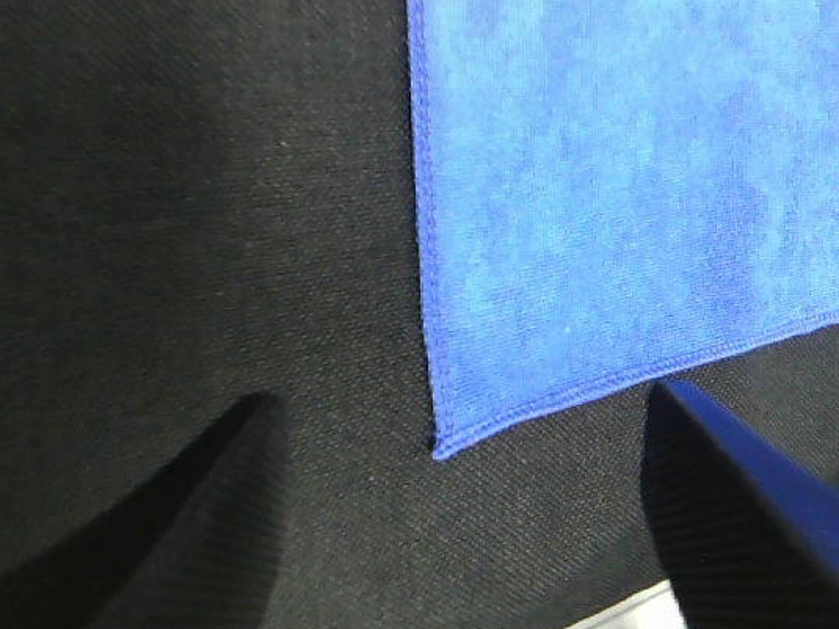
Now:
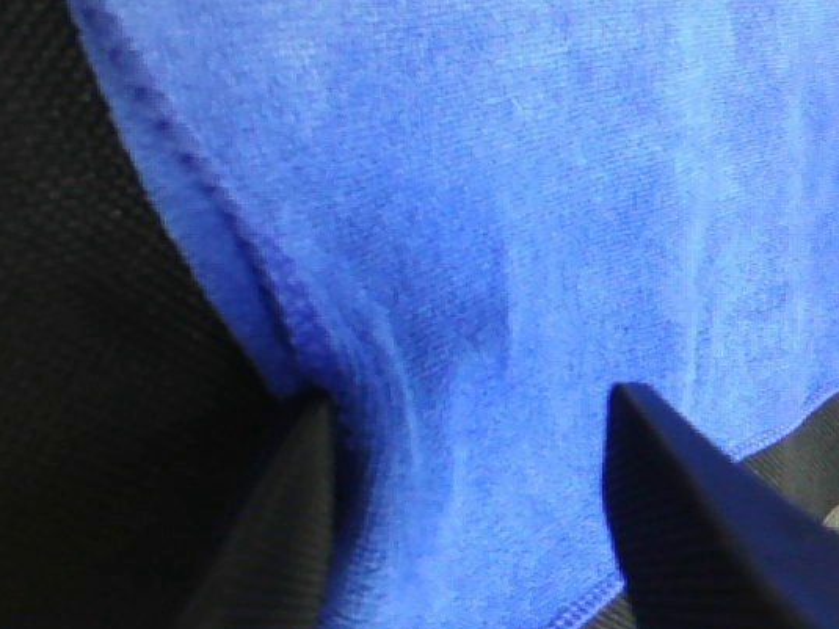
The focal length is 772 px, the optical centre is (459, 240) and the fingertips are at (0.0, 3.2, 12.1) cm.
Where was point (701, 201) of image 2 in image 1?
[786, 115]
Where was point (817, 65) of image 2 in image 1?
out of view
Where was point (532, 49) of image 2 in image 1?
out of view
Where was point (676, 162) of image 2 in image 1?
[762, 81]
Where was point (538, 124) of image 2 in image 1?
[664, 41]
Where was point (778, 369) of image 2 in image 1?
out of view
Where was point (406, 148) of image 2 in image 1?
[583, 40]
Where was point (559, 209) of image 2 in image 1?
[677, 96]
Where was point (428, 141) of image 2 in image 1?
[596, 39]
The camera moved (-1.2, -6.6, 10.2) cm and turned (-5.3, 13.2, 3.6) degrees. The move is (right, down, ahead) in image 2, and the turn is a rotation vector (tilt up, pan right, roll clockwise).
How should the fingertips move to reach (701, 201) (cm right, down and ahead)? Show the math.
In image 1: (786, 115)
Lens distortion: small
With the camera's turn undone = (786, 115) rotated by (5.3, -13.2, -3.6) degrees = (586, 37)
Parallax in y = 37 - 201 = -164 px
Pixels from centre = 37 - 240 = -203 px
Depth = (focal length * move down - pixels from centre * move ahead) / parallax = (772 * (-6.6) - (-203) * 10.2) / (-164) = (-5095.2 - (-2070.6)) / (-164) = -3024.6 / (-164) = 18.4 cm
Right of the camera = (x - centre x) * depth / focal length = (701 - 459) * 18.4 / 772 = 5.8 cm
Down from the camera = (y - centre y) * depth / focal length = (201 - 240) * 18.4 / 772 = -0.9 cm
From the fingertips = (right, down, depth) - fingertips = (5.8, -0.9, 18.4) - (0.0, 3.2, 12.1) = (5.8, -4.1, 6.3) cm
If I closed now, would that point be between the fingertips? no
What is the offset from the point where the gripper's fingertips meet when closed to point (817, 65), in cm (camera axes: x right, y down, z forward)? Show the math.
In image 1: out of view, so can't triangulate
Estimated depth: about 22.5 cm
Right of the camera: about 10.3 cm
Down from the camera: about -5.0 cm
From the fingertips = (right, down, depth) - fingertips = (10.3, -5.0, 22.5) - (0.0, 3.2, 12.1) = (10.3, -8.2, 10.4) cm
If I closed now, would that point be between the fingertips? no
